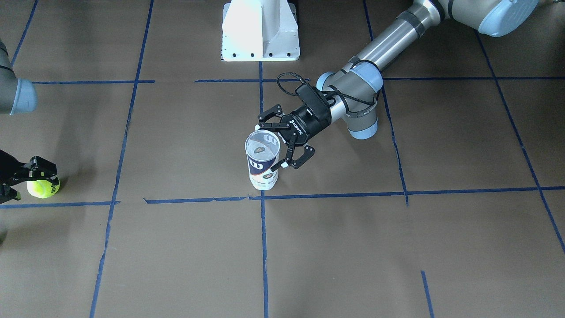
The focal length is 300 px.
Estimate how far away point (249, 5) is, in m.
0.917
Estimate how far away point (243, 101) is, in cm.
96.1
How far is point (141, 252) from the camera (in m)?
0.764
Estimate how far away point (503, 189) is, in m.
0.878
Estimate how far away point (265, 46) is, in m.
1.026
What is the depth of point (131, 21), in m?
1.074
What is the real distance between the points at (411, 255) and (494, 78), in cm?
70.8
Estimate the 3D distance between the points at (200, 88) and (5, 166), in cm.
52.3
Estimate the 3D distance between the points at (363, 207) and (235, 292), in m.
0.399
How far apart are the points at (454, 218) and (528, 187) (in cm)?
25.7
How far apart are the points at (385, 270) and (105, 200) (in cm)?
75.5
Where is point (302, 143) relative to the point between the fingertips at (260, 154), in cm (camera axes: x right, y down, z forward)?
9.5, -2.3, -1.1
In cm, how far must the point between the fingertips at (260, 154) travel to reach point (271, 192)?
18.4
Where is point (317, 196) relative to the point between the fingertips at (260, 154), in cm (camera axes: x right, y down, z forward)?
14.6, 11.2, 15.6
